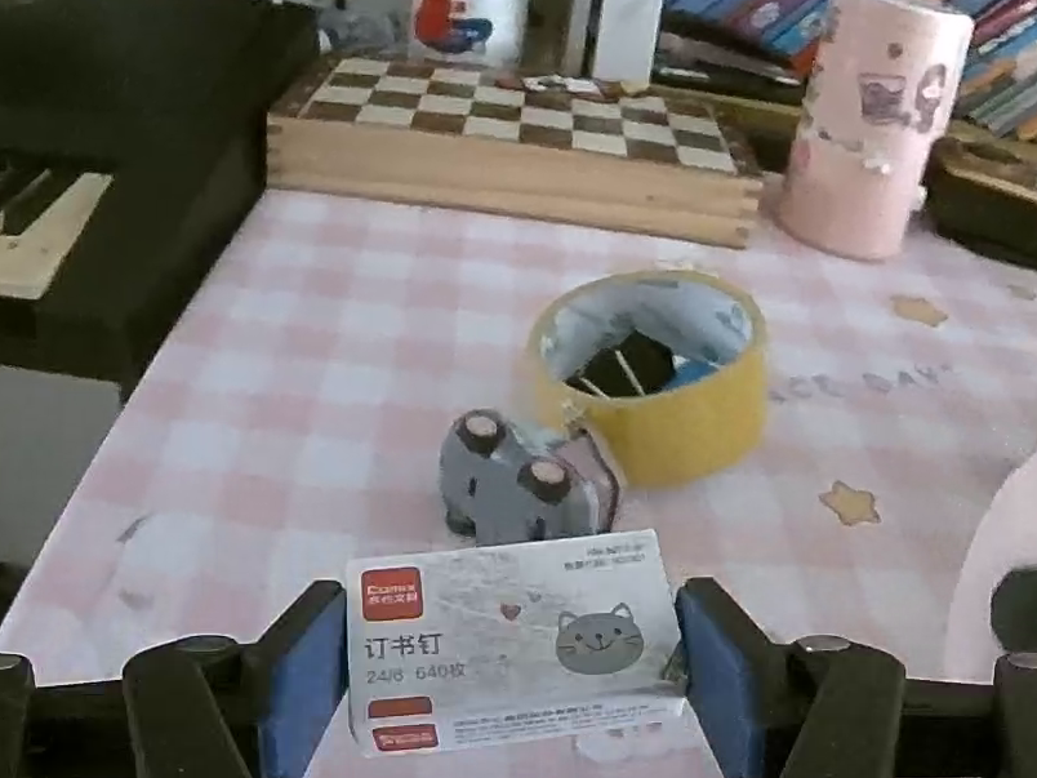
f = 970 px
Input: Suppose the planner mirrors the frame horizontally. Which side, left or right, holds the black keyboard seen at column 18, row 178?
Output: Right.
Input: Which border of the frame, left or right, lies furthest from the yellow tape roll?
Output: Left.
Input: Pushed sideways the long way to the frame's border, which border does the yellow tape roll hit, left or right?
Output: Left.
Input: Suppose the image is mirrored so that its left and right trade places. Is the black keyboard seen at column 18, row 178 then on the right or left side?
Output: Right.
